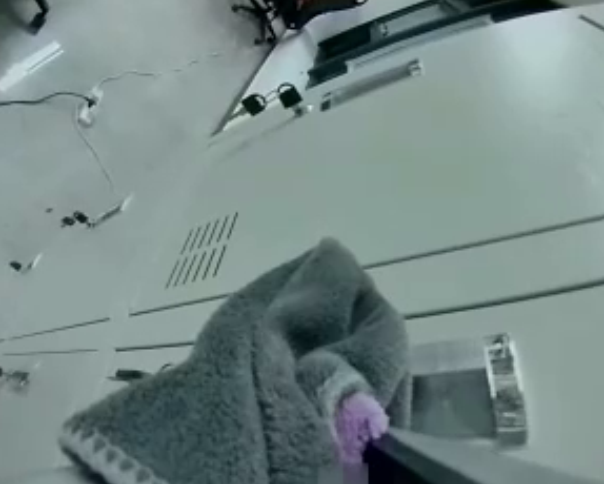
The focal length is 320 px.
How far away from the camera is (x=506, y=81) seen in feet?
0.662

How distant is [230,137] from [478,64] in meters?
0.296

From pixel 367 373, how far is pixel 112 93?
5.736ft

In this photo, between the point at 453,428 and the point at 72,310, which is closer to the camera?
the point at 453,428

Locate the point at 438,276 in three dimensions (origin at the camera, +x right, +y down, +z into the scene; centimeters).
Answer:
(6.1, 1.5, 13.4)

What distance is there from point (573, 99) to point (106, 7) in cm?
210.4

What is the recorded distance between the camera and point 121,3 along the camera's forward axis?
1477mm

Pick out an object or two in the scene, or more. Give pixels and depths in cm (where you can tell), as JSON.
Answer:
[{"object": "cloth", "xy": [249, 445]}, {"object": "handle", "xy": [472, 386], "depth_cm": 9.8}]

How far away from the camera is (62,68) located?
1.128 metres

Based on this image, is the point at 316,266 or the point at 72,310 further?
the point at 72,310

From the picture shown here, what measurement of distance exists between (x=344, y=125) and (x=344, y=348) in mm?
217

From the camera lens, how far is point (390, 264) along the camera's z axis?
15.3 cm

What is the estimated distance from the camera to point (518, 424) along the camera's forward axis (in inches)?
3.23

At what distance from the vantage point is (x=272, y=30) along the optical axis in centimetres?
309.3

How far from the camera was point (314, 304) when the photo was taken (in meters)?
0.110

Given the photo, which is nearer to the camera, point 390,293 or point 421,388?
point 421,388

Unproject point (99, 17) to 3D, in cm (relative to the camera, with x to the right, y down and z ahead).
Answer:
(-106.0, -117.4, 133.4)

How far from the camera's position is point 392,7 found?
2.969 m
